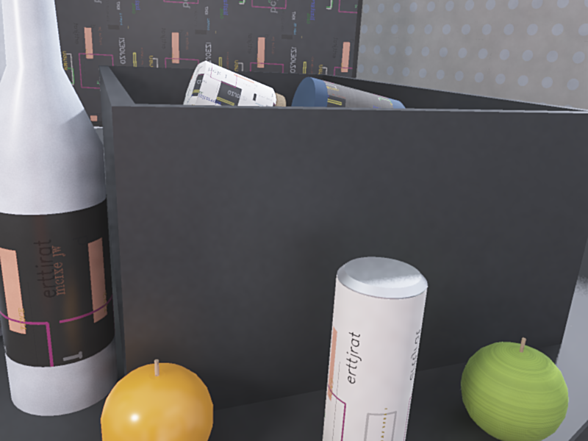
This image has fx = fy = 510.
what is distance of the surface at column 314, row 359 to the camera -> 39.7 cm
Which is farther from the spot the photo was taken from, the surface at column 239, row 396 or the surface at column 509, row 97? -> The surface at column 509, row 97
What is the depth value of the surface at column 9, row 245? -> 32.6 cm
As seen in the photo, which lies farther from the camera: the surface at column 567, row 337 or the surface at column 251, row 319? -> The surface at column 567, row 337
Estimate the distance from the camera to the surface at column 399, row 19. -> 131.9 cm
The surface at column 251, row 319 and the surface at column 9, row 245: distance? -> 16.5 cm
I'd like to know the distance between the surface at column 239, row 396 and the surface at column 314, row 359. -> 6.2 cm
